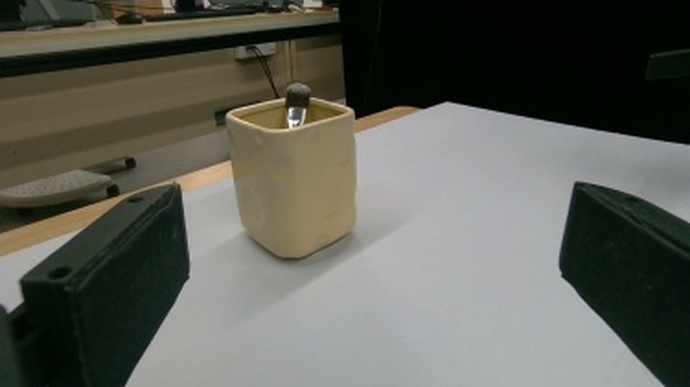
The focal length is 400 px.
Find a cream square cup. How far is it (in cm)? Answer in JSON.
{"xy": [293, 163], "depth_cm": 27.7}
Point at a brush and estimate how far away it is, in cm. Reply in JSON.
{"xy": [299, 91], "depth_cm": 34.0}
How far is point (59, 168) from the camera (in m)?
1.297
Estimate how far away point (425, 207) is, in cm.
38.7
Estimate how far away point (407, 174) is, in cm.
45.7
